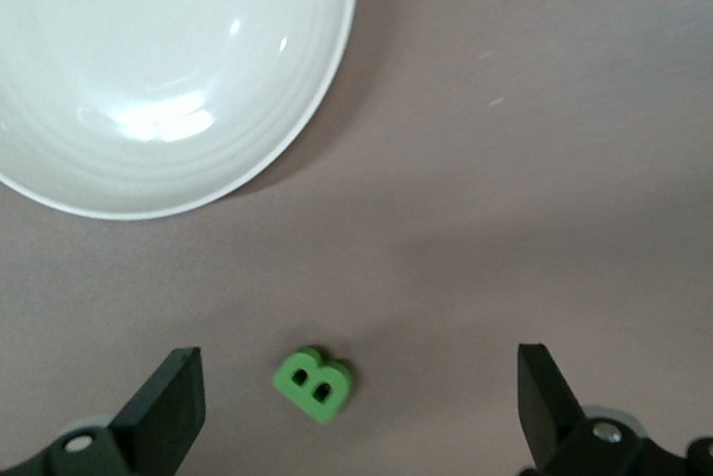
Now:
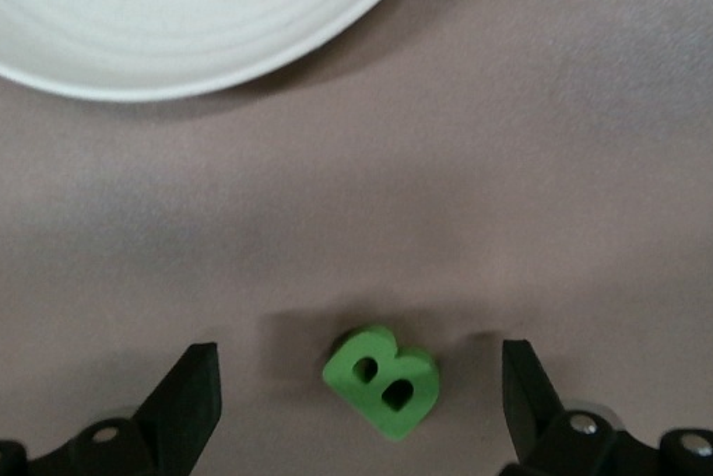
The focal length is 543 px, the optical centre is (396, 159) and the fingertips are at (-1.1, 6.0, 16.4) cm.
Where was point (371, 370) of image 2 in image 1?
[303, 378]
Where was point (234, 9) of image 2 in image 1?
[198, 146]
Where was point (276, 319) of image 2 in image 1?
[240, 348]
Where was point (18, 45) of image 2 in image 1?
[59, 184]
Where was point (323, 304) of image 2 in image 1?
[271, 336]
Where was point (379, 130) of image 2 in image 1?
[299, 220]
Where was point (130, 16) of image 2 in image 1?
[130, 154]
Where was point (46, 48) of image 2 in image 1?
[77, 183]
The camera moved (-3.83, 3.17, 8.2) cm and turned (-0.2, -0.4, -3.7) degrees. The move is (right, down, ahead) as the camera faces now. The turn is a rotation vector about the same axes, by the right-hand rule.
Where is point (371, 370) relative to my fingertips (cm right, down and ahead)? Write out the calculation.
In image 1: (303, 378)
Lens distortion: small
Corrected for the turn = (303, 378) rotated by (0.2, 0.4, 3.7) degrees = (293, 369)
Shift in x = 293 - 371 = -78 px
Pixels from centre = 293 - 396 = -103 px
Depth = (focal length * move right - pixels from centre * move ahead) / shift = (543 * (-3.83) - (-103) * 8.2) / (-78) = (-2079.69 - (-844.6)) / (-78) = -1235.09 / (-78) = 15.8 cm
Right of the camera = (x - centre x) * depth / focal length = (371 - 396) * 15.8 / 543 = -0.7 cm
Down from the camera = (y - centre y) * depth / focal length = (370 - 159) * 15.8 / 543 = 6.1 cm
Offset = (right, down, depth) - fingertips = (-0.7, 6.1, 15.8) - (-1.1, 6.0, 16.4) = (0.4, 0.1, -0.6) cm
Would the fingertips close on that exact spot? yes
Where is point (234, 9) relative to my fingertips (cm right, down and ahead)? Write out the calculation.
In image 1: (198, 146)
Lens distortion: small
Corrected for the turn = (198, 146) rotated by (0.2, 0.4, 3.7) degrees = (204, 132)
Shift in y = 132 - 9 = 123 px
Pixels from centre = 132 - 159 = -27 px
Depth = (focal length * move down - pixels from centre * move ahead) / shift = (543 * 3.17 - (-27) * 8.2) / 123 = (1721.31 - (-221.4)) / 123 = 1942.71 / 123 = 15.8 cm
Right of the camera = (x - centre x) * depth / focal length = (234 - 396) * 15.8 / 543 = -4.7 cm
Down from the camera = (y - centre y) * depth / focal length = (9 - 159) * 15.8 / 543 = -4.4 cm
Offset = (right, down, depth) - fingertips = (-4.7, -4.4, 15.8) - (-1.1, 6.0, 16.4) = (-3.6, -10.4, -0.6) cm
Would the fingertips close on that exact spot? no
